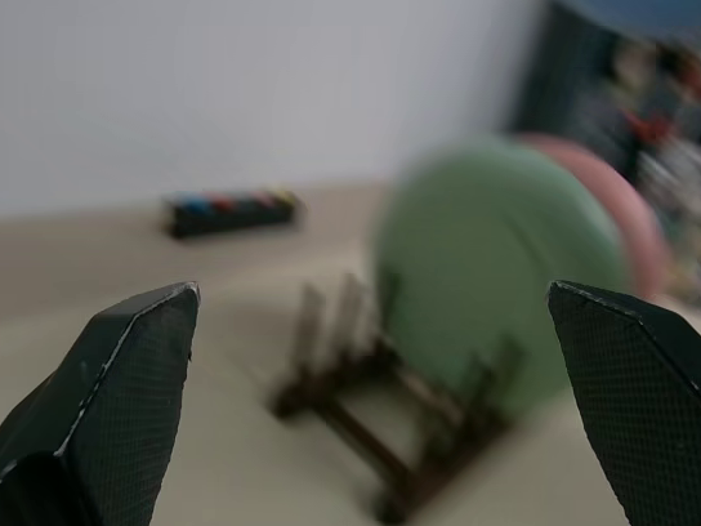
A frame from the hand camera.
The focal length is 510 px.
(1) Checking: how far is the surface at x=384, y=266 from the surface at x=470, y=210 (mm)? Reply in plain English.
Solution: Roughly 83 mm in a straight line.
(2) Depth of the surface at x=344, y=428 minus depth of the surface at x=644, y=307 (mm)? Reply in plain English.
Solution: Estimated 268 mm.
(3) Report the depth value at the surface at x=403, y=350. In mm, please. Reply in plain English.
Solution: It's 382 mm away.
(4) The surface at x=384, y=266 is less than 300 mm from camera, true? (yes/no)
Solution: no
